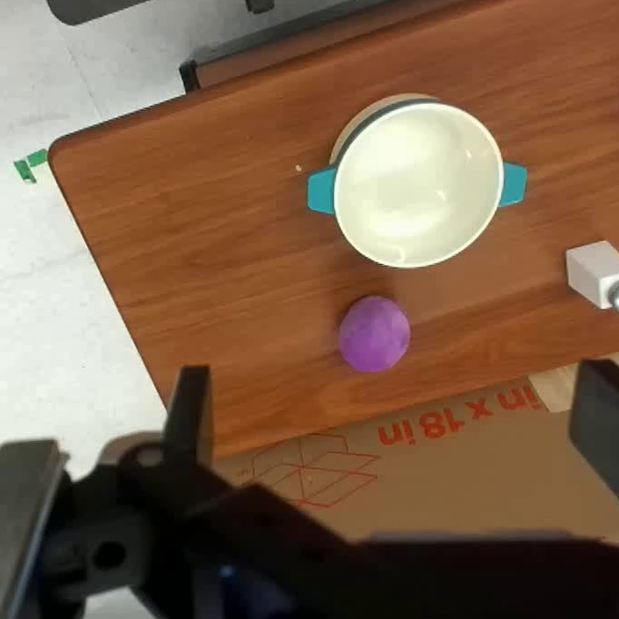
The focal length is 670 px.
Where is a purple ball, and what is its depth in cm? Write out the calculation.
Pixel: (374, 326)
Endpoints: (374, 296), (374, 371)
Span in the image = 371 - 296 = 75 px
Physical span ≈ 6.8 cm
Distance from the camera = focal length * physical span / span in the image = 670 * 6.8 / 75 = 60.7 cm
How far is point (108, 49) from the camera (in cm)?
114.7
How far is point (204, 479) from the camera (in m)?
0.109
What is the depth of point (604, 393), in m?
0.149
